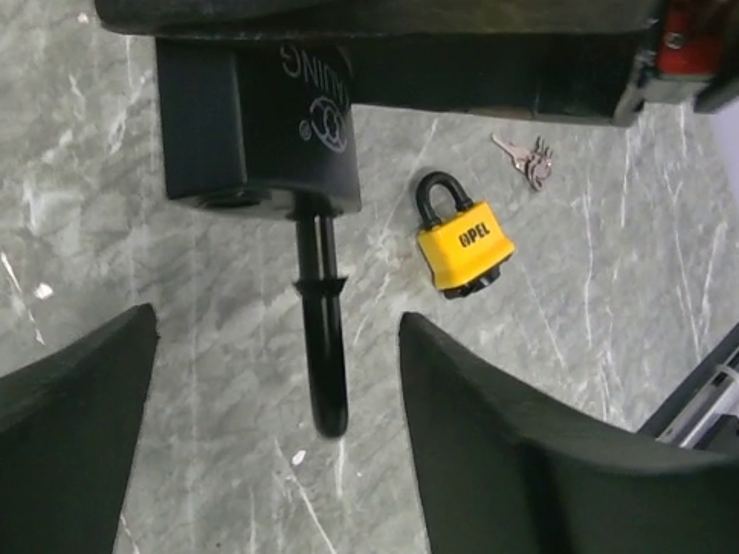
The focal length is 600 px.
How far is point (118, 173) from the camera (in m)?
0.263
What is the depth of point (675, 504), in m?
0.046
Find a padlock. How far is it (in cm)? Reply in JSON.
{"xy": [466, 248], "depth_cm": 33.0}
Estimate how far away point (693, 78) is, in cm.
8.8
